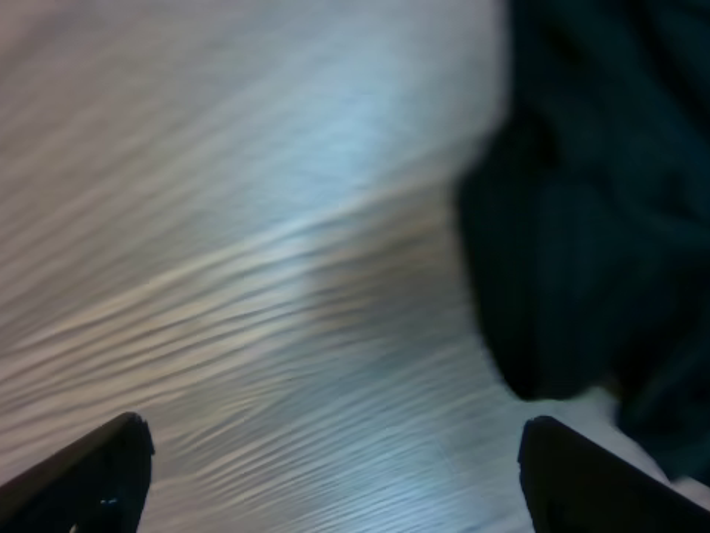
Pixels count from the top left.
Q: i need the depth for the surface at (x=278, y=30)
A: 18.6 cm
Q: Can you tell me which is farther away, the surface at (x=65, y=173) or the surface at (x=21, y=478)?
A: the surface at (x=65, y=173)
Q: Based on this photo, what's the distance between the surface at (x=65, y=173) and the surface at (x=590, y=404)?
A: 24.7 cm
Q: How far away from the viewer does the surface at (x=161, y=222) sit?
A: 20.4 cm
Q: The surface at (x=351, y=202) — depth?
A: 19.7 cm
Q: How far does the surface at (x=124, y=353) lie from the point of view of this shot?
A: 21.7 cm
